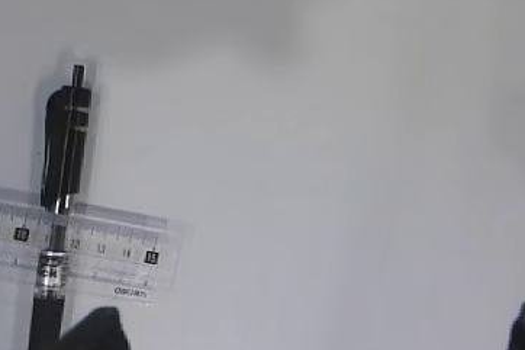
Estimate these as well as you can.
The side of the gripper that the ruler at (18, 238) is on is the left.
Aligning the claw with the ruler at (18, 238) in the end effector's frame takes 11 centimeters left and 7 centimeters down.
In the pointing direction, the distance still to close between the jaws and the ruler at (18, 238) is 15 centimeters.
